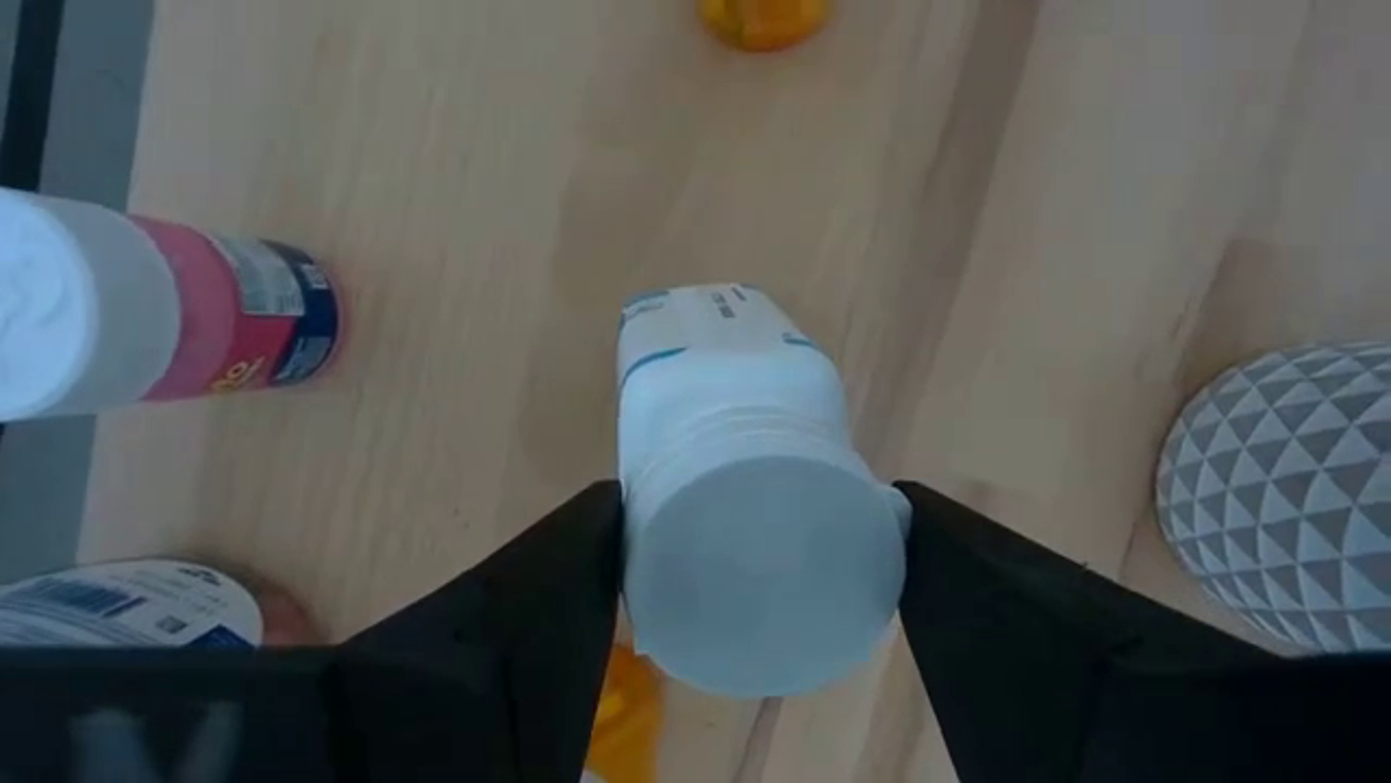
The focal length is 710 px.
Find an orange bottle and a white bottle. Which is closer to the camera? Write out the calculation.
Orange bottle: at (624, 738), depth: about 17.6 cm
White bottle: at (761, 512), depth: about 9.3 cm
Compare the depths: 9.3 < 17.6
Closer: white bottle
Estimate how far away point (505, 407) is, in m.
0.19
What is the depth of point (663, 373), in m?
0.11
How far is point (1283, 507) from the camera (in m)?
0.25
